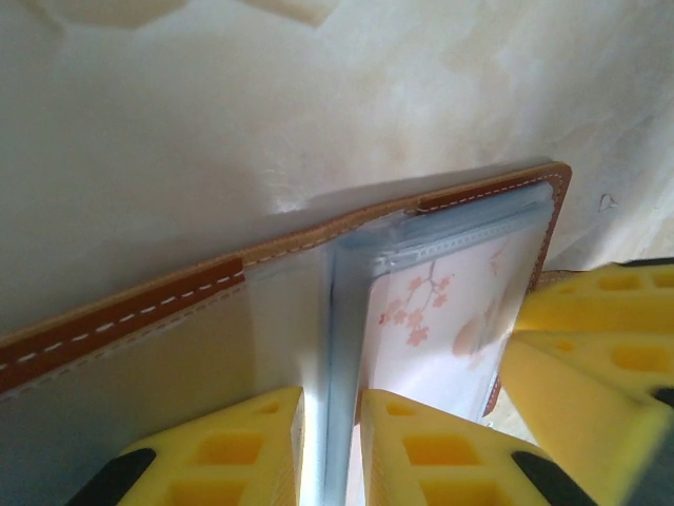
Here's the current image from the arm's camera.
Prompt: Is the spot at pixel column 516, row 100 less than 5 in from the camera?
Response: Yes

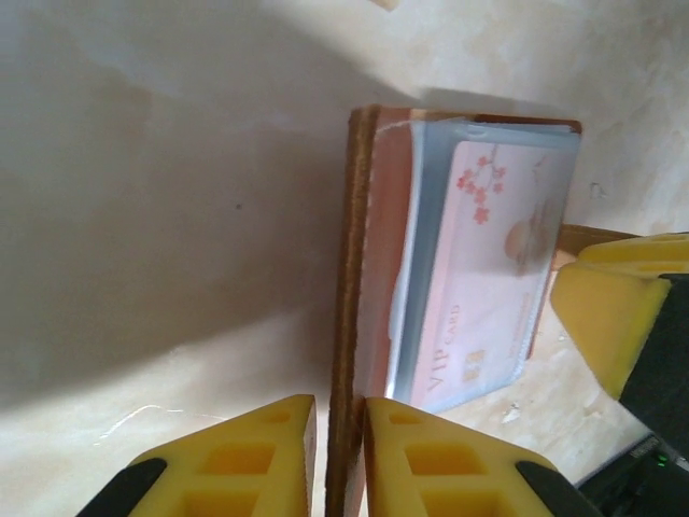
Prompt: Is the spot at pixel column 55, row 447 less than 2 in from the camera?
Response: No

